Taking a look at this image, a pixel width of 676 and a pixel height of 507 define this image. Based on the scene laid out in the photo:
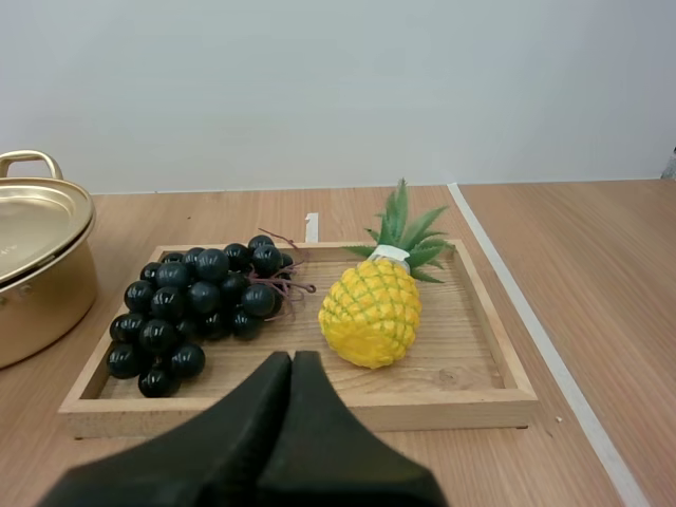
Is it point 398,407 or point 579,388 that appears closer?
point 398,407

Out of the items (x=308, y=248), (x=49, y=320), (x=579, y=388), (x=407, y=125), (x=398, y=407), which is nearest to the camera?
(x=398, y=407)

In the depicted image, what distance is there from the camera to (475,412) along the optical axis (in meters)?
0.223

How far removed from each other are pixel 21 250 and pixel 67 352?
0.076 m

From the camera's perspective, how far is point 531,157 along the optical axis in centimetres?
47.2

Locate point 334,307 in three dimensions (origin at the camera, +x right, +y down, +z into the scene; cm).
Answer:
(-0.4, 3.0, 24.4)

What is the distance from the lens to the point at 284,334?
28.4 centimetres

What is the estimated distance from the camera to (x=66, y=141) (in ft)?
1.442

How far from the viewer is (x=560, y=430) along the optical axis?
0.229 m

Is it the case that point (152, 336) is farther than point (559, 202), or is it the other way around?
point (559, 202)

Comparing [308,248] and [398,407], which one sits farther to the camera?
[308,248]

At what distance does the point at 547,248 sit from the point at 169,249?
1.107 ft

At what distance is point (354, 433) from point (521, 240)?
14.42 inches

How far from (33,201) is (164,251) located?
105mm

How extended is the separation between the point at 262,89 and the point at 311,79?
0.051 meters

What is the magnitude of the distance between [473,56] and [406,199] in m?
0.211

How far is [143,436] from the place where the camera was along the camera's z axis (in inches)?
9.02

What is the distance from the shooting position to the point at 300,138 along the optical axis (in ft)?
1.472

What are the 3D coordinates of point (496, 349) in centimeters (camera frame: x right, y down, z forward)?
(9.8, 5.7, 25.6)

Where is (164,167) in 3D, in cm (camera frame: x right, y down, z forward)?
(-20.0, -10.3, 46.2)

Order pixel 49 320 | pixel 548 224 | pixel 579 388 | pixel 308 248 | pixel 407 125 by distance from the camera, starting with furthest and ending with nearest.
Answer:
1. pixel 407 125
2. pixel 548 224
3. pixel 308 248
4. pixel 49 320
5. pixel 579 388

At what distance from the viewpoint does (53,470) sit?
0.711 feet

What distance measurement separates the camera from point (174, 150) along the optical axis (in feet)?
1.480
